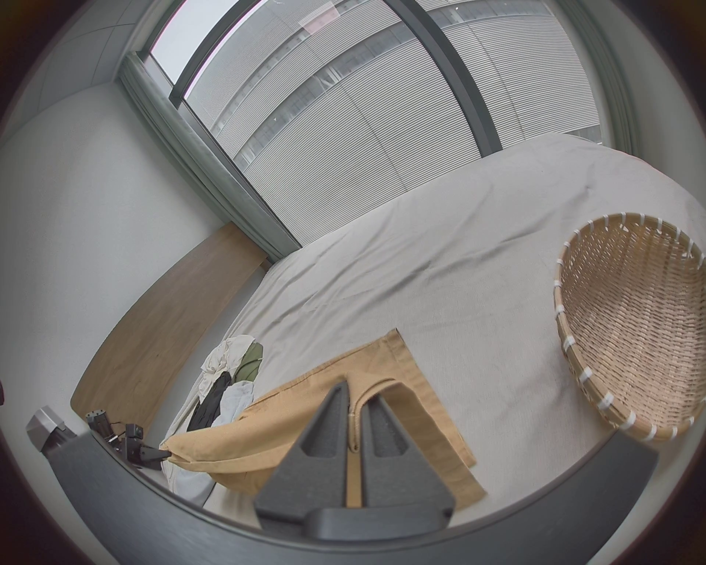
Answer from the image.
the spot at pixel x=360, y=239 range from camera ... 77.2 cm.
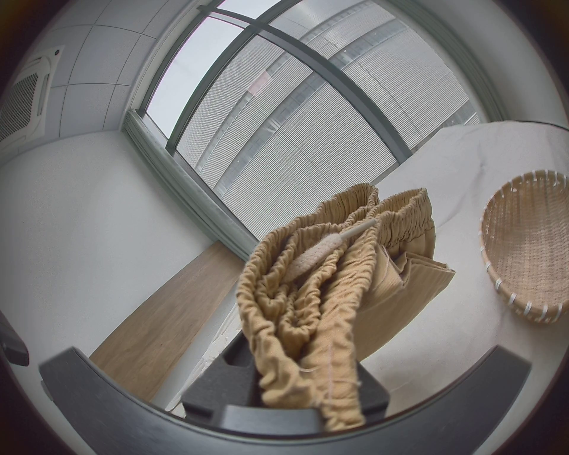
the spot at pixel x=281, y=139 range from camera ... 106.5 cm.
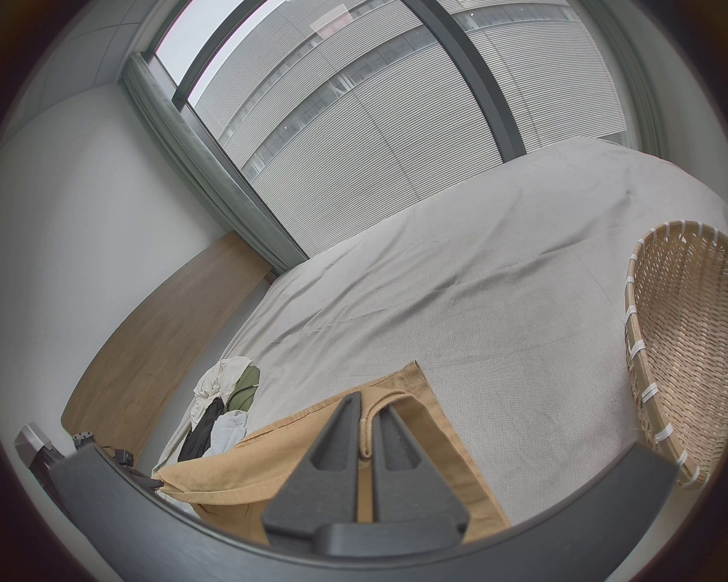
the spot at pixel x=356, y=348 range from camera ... 36.2 cm.
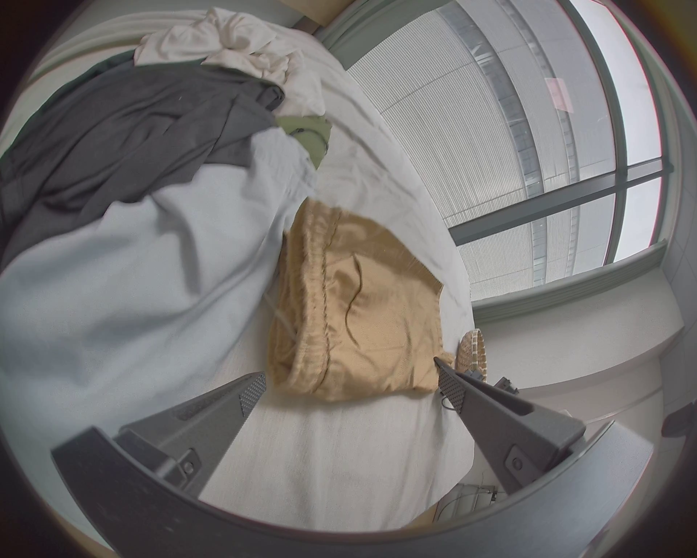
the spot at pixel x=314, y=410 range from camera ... 16.2 cm.
